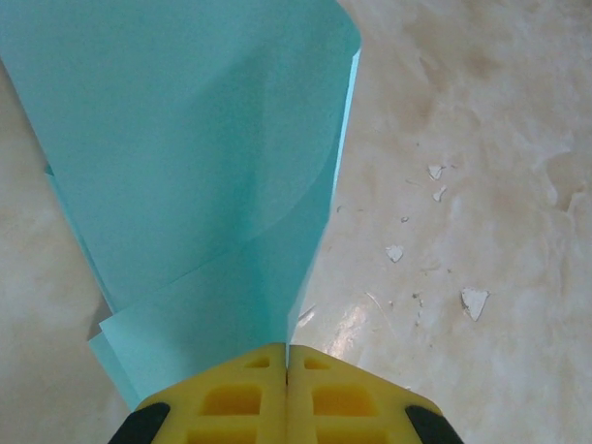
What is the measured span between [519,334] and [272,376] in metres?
0.136

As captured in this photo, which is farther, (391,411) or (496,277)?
(496,277)

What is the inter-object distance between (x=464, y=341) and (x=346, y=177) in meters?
0.079

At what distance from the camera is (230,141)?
12.2cm

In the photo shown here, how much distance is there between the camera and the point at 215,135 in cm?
12.1

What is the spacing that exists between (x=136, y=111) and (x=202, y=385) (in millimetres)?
83

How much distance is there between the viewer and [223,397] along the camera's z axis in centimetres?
7.1

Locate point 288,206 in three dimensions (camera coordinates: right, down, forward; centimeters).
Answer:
(-0.3, -0.5, 12.1)

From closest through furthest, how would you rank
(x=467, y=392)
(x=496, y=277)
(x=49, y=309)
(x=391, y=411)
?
(x=391, y=411) → (x=49, y=309) → (x=467, y=392) → (x=496, y=277)

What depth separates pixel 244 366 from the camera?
0.255 ft

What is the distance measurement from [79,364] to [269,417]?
0.059m

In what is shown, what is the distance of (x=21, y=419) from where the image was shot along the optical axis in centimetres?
8.4

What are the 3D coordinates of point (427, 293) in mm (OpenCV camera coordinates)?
(51, 27, 148)

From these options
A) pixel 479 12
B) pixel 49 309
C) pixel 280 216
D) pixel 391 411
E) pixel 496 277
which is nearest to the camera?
pixel 391 411

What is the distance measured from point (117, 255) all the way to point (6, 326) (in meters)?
0.030

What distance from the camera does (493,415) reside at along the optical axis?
145 millimetres

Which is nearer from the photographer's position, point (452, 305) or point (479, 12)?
point (452, 305)

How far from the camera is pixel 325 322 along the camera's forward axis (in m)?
0.125

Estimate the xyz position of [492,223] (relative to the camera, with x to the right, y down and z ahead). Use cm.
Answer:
(9.0, 0.1, 17.7)

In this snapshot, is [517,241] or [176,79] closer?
[176,79]

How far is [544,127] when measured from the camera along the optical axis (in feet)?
0.728

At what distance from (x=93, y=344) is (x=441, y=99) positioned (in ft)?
0.582

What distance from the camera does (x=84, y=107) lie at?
10.8 cm
